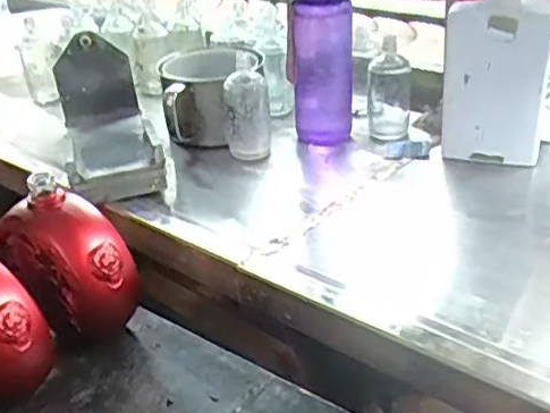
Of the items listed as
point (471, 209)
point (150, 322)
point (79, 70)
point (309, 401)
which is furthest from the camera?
point (79, 70)

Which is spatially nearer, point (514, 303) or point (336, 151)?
point (514, 303)

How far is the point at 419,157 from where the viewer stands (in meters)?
0.858

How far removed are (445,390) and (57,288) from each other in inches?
12.91

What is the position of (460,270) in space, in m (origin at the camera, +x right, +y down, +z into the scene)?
(0.164, 0.057, 0.606)

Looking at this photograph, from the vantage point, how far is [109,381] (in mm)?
599

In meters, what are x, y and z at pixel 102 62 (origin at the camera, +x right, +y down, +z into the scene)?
(-0.241, -0.201, 0.973)

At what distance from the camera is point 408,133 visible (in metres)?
0.914

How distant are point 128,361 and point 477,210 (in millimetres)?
381

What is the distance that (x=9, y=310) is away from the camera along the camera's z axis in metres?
0.524

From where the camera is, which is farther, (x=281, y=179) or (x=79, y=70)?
(x=79, y=70)

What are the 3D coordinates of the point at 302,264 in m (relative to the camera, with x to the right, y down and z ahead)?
(0.026, 0.055, 0.650)

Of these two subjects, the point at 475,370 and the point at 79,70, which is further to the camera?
the point at 79,70

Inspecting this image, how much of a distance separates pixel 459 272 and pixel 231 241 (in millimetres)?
224

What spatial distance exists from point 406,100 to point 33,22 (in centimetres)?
58.8

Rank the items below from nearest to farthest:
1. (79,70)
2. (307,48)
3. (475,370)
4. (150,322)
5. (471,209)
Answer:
(475,370) < (150,322) < (471,209) < (307,48) < (79,70)

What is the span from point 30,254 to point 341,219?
31.7 centimetres

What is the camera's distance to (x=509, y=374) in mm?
480

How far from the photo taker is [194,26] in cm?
109.3

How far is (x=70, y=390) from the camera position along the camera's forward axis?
1.944ft

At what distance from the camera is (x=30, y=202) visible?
0.587 meters

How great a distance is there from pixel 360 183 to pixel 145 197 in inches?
9.63

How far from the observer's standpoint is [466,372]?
1.610 feet
